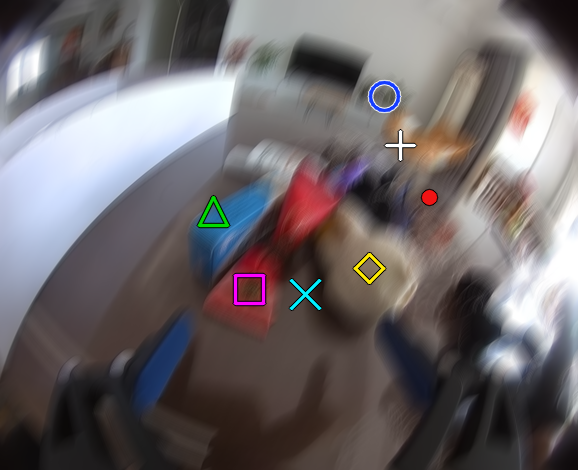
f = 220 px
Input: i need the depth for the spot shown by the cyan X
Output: 15.9 cm
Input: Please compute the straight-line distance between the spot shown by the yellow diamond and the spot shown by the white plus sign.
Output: 196.6 cm
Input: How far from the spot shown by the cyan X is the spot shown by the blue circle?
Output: 298.3 cm
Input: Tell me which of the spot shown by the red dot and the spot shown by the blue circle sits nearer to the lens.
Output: The spot shown by the red dot
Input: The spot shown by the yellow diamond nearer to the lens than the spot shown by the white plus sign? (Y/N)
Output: Y
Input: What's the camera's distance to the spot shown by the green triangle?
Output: 12.8 cm
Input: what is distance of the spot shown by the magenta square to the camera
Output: 13.2 cm
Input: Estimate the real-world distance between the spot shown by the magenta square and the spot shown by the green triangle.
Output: 5.2 cm
